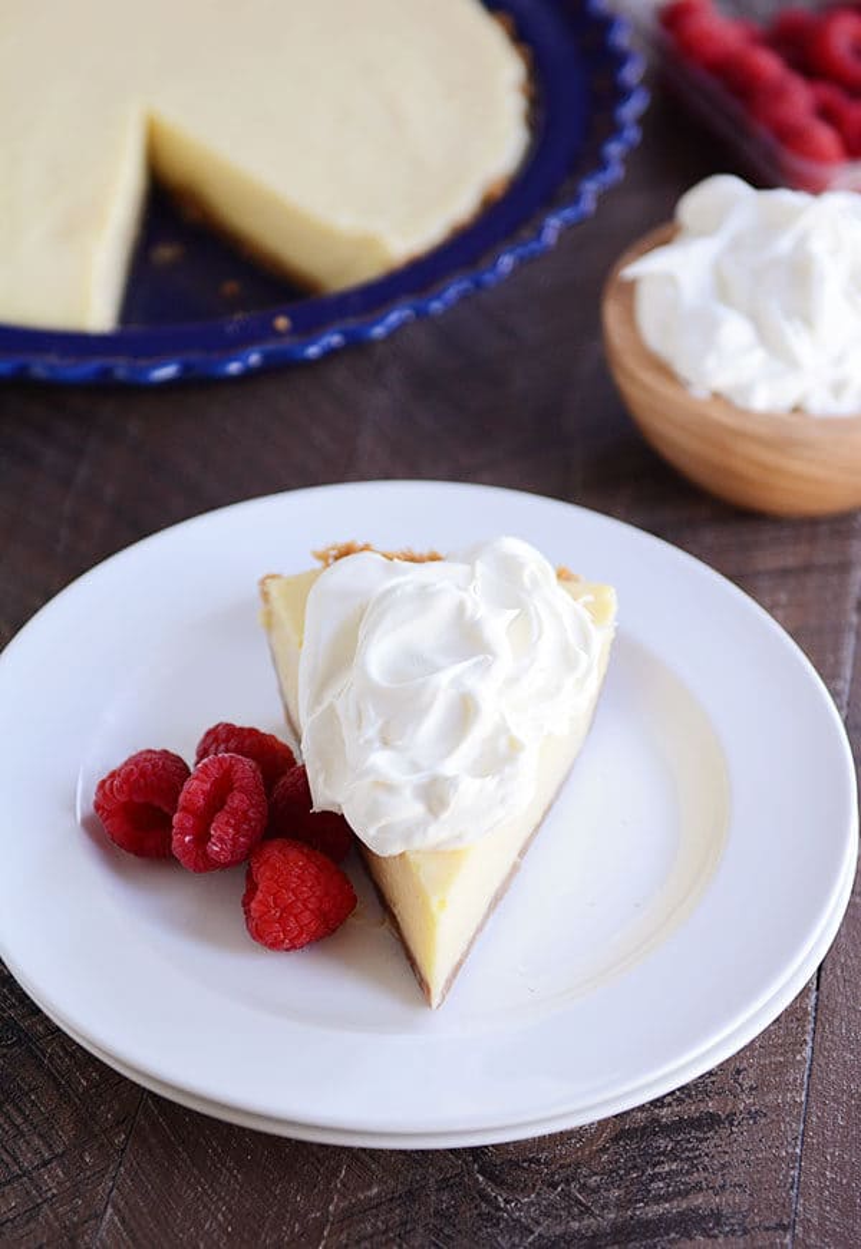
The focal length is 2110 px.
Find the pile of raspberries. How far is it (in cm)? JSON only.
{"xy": [237, 829], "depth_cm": 45.5}
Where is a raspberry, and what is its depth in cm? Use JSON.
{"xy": [220, 813], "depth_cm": 45.5}
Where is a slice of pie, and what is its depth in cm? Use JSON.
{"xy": [441, 715], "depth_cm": 44.3}
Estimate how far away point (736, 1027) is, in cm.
42.9
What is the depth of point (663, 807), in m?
0.487
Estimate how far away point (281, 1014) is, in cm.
43.5
